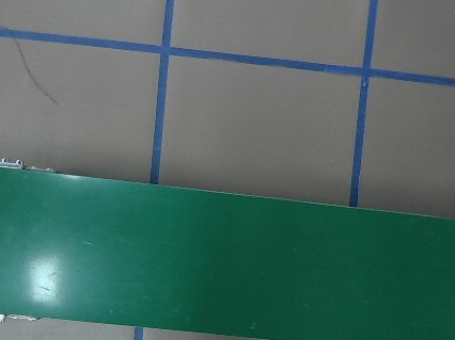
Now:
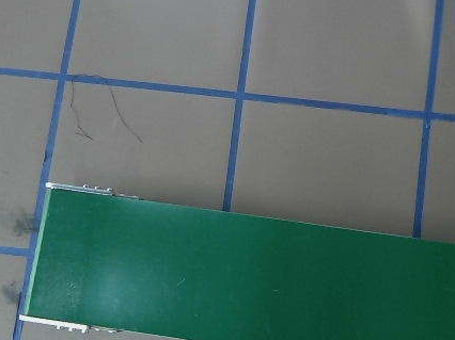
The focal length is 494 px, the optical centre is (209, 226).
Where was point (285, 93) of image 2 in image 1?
[216, 47]
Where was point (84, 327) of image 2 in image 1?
[1, 317]
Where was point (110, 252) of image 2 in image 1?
[24, 233]
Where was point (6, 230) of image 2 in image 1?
out of view
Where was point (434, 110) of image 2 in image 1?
[372, 66]
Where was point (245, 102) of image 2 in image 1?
[171, 58]
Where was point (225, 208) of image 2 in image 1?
[153, 179]
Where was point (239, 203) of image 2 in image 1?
[168, 171]
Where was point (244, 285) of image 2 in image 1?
[173, 263]
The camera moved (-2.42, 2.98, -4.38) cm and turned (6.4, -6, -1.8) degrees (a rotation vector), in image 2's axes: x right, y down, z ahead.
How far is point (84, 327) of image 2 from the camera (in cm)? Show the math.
In image 1: (1, 317)
Lens distortion: small
Without the rotation = (1, 317) rotated by (-6.4, 6, 1.8) degrees = (52, 365)
Shift in y = 365 - 327 = 38 px
Pixels from centre = 365 - 226 = 139 px
Depth = (focal length * move down - pixels from centre * move ahead) / shift = (494 * 2.98 - 139 * (-4.38)) / 38 = (1472.12 - (-608.82)) / 38 = 2080.94 / 38 = 54.8 cm
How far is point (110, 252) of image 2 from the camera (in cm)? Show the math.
In image 1: (24, 233)
Lens distortion: small
Without the rotation = (24, 233) rotated by (-6.4, 6, 1.8) degrees = (79, 283)
Shift in x = 79 - 110 = -31 px
Pixels from centre = 79 - 209 = -130 px
Depth = (focal length * move right - pixels from centre * move ahead) / shift = (494 * (-2.42) - (-130) * (-4.38)) / (-31) = (-1195.48 - 569.4) / (-31) = -1764.88 / (-31) = 56.9 cm
